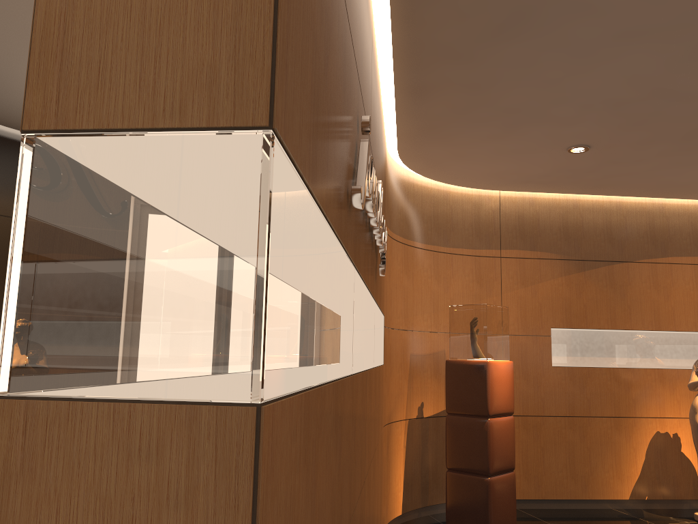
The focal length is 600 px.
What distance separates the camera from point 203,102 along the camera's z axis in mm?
918

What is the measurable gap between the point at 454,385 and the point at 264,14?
4.88 m

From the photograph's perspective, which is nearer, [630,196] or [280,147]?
[280,147]

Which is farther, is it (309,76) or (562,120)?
(562,120)

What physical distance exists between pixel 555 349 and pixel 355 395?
468 cm

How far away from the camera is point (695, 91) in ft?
13.2

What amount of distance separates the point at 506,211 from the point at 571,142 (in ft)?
5.40

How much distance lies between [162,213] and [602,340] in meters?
6.42

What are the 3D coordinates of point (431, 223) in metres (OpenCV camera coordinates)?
(0.86, -0.40, 6.26)

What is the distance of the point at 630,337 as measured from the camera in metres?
6.53

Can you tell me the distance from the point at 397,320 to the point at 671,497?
3.55 meters

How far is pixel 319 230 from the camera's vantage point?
1391 mm

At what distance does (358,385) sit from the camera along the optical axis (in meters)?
2.48

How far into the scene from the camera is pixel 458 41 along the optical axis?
347cm

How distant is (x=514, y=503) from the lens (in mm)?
5363

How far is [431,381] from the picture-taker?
19.7ft

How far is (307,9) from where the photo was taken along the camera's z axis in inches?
46.4

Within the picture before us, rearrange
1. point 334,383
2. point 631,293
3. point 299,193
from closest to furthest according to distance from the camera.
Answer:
point 299,193 → point 334,383 → point 631,293

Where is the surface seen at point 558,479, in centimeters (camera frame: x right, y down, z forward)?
(216, 224, 623)

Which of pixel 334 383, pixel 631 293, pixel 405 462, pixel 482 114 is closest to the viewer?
pixel 334 383

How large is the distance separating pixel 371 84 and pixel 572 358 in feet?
14.5

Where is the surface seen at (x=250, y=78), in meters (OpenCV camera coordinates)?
(-0.15, -0.28, 0.92)

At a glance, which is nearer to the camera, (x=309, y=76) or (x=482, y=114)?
(x=309, y=76)
